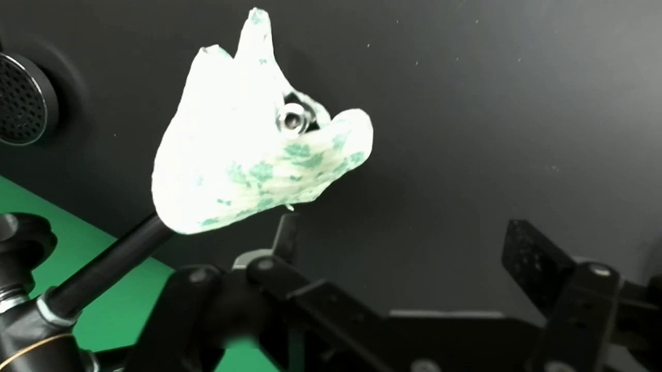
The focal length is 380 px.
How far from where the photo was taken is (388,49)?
0.34 metres

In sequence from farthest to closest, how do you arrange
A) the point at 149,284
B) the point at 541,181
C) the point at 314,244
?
the point at 149,284, the point at 314,244, the point at 541,181

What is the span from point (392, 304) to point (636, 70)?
0.33 meters

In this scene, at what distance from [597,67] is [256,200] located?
0.30m

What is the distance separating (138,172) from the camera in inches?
16.57

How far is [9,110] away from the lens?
375 mm

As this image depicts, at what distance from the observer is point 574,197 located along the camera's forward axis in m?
0.37

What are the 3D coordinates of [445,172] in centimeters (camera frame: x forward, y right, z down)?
(37.4, 11.0, -1.5)

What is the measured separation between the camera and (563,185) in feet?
1.19

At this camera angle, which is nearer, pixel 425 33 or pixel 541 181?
pixel 425 33

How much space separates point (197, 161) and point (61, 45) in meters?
0.29

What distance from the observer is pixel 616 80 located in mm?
322

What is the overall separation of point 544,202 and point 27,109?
0.52 m

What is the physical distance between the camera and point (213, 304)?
0.10 metres

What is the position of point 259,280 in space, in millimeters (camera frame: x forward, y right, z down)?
(108, -21, 26)

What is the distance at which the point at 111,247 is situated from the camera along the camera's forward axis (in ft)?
0.77

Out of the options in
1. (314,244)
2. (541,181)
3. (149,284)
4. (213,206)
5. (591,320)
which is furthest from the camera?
(149,284)

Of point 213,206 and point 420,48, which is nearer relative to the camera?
point 213,206

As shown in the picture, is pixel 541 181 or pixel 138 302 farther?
pixel 138 302

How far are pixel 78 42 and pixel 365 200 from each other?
0.33 meters

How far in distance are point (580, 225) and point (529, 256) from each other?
292mm

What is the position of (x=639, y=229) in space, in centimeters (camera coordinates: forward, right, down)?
(37.0, 29.8, 4.0)

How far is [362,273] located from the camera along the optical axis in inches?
17.14
